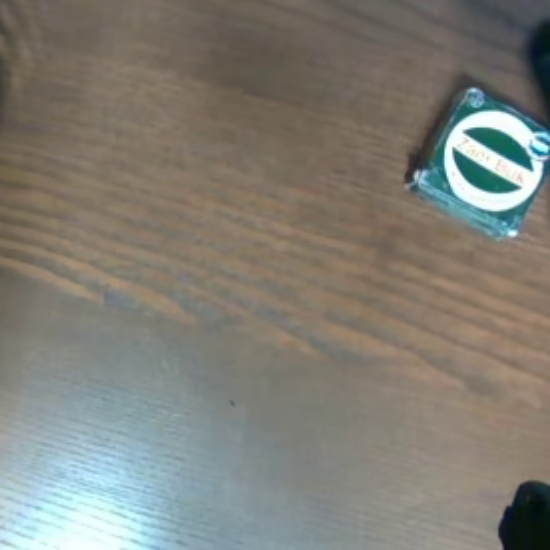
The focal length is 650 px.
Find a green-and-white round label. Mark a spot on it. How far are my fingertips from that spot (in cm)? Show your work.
Where the fingertips would meet: at (178, 521), depth ~ 9.5 cm
Green-and-white round label: at (501, 152), depth ~ 35.8 cm
Ahead = object depth - fingertip depth = 35.8 - 9.5 = 26.3 cm
Right of the fingertips ~ 17.6 cm
Down from the fingertips ~ -11.2 cm
Distance = sqrt(ahead**2 + right**2 + down**2) = sqrt(26.3**2 + 17.6**2 + (-11.2)**2) = 33.6 cm
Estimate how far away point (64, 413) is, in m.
0.381
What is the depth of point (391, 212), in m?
0.382
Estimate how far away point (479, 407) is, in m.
0.376
